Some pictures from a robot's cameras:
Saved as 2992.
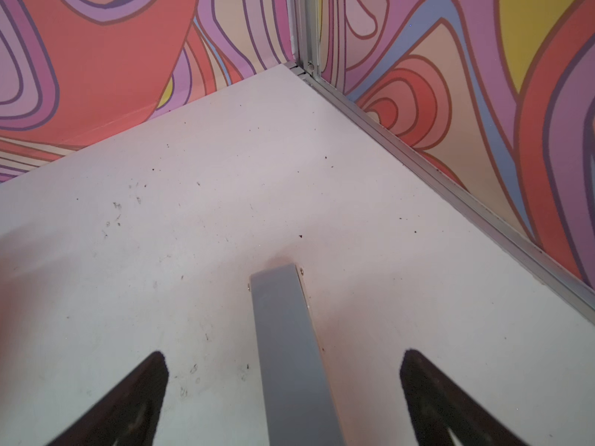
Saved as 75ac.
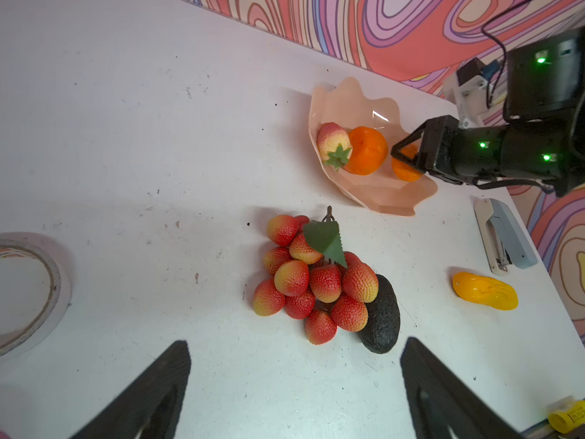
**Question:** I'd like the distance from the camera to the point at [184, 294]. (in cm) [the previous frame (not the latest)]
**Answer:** 21.7 cm

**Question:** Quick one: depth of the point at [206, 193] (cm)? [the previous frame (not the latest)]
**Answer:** 28.1 cm

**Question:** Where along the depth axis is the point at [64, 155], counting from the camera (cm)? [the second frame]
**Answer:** 27.0 cm

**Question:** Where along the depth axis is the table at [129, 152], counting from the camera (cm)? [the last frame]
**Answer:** 29.9 cm

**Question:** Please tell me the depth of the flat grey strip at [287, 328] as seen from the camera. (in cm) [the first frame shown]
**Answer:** 14.0 cm

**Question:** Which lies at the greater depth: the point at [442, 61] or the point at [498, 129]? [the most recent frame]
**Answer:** the point at [442, 61]

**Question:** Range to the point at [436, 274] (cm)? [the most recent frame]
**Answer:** 43.3 cm

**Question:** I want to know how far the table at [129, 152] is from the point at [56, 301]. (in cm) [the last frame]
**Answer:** 16.9 cm

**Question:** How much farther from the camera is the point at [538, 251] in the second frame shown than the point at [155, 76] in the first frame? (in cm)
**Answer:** 27.1 cm

